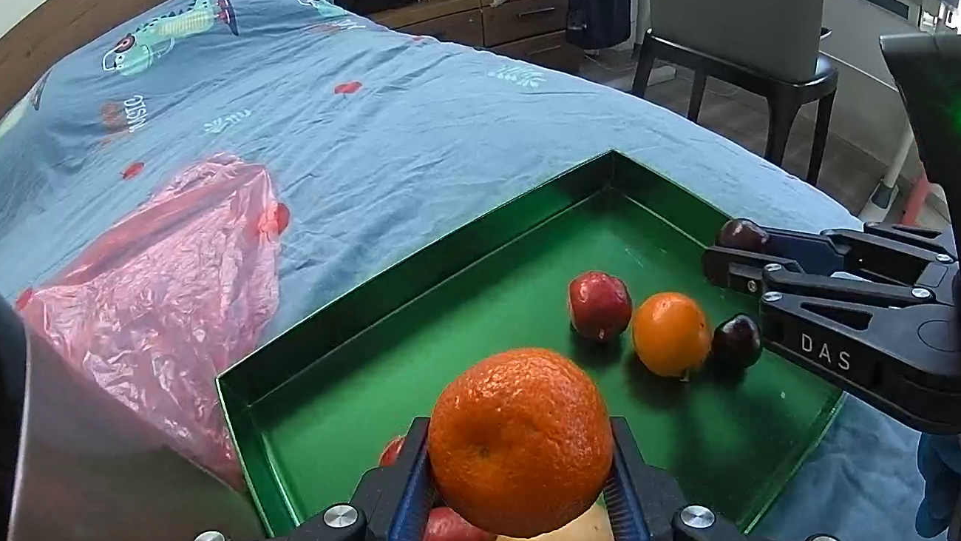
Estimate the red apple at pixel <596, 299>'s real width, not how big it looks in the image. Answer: around 3.3 centimetres
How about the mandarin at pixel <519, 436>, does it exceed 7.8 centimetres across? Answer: nope
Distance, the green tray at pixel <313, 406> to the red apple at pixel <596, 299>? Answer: around 16.0 centimetres
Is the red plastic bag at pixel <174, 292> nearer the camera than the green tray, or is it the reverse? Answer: the green tray
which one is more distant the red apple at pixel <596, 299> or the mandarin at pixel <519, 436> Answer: the red apple
